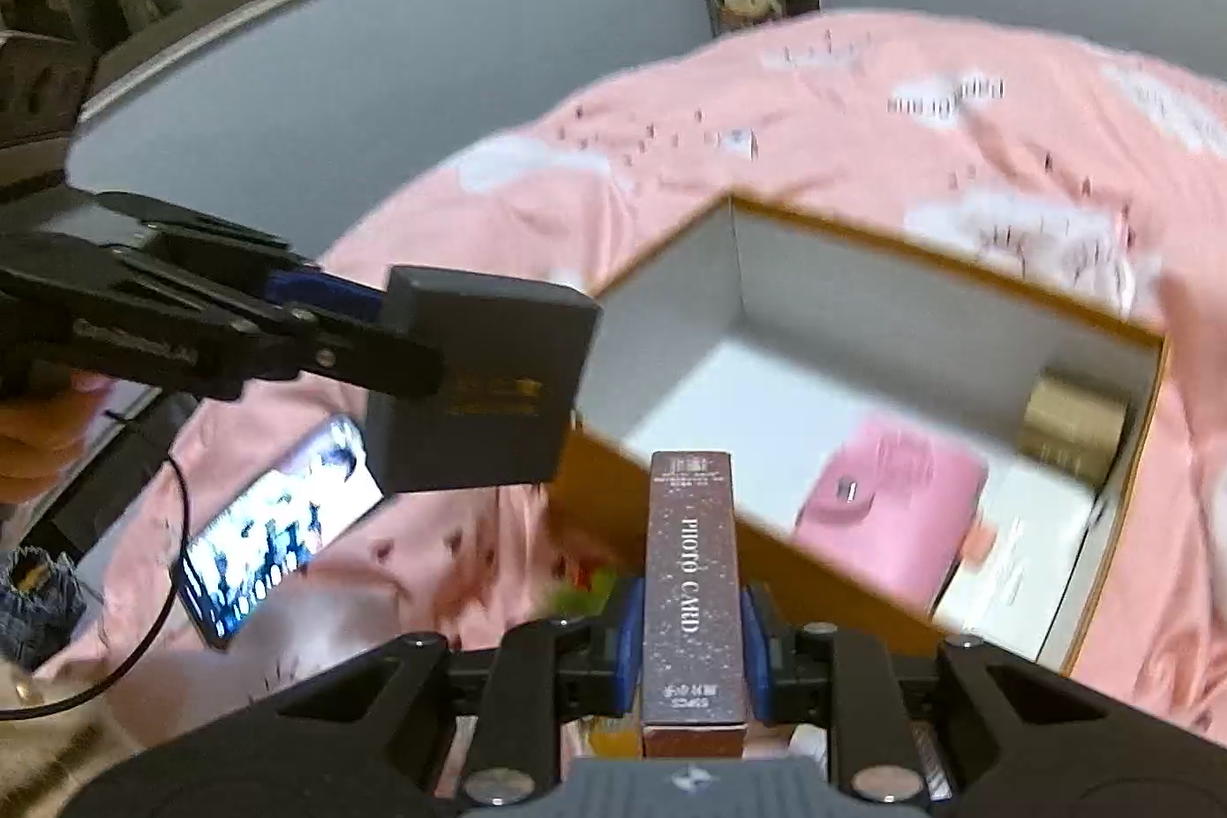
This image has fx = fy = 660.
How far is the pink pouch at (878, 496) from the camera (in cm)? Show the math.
True size ≈ 8.3 cm
Edge pixels: (822, 468), (964, 539)
Size in pixels = √((964 − 822)² + (539 − 468)²) = 159 px
Distance = focal length × true size / size in pixels = 660 × 8.3 / 159 = 34.5 cm
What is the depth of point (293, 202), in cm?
122.3
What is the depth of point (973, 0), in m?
1.591
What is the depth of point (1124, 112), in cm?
63.9
